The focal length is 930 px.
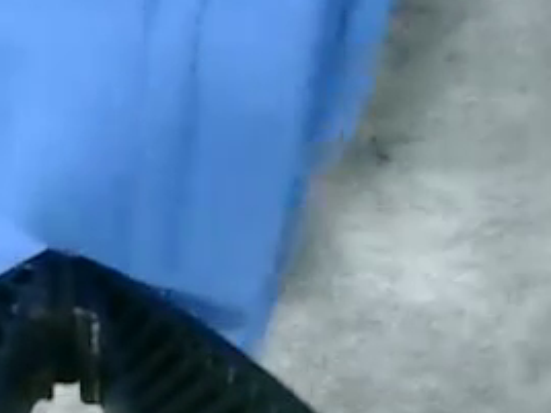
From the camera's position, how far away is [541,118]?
135 mm

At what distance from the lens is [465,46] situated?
5.07 inches

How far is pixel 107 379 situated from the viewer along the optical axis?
0.117m

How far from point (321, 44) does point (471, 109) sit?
0.94 inches

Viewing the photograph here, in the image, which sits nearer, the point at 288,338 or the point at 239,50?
the point at 239,50

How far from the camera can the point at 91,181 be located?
133mm

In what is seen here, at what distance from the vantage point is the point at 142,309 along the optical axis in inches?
4.80

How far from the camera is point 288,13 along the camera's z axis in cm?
12.1

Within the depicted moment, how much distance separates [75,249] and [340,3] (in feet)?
0.174

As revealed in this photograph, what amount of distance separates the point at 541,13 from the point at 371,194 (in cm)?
3.3

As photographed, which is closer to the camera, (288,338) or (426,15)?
(426,15)

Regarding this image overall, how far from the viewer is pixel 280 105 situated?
12.8 centimetres

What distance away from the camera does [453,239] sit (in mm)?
144

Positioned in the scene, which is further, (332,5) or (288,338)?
(288,338)

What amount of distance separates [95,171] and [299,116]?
1.18 inches

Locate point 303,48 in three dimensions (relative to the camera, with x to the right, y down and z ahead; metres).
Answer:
(0.004, -0.021, 0.124)

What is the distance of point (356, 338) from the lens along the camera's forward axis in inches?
6.01

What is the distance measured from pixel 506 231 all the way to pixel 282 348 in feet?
0.127

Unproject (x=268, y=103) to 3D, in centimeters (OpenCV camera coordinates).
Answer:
(-0.1, -1.4, 12.8)

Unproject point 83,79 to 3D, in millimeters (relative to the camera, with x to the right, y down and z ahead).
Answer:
(-26, -18, 126)
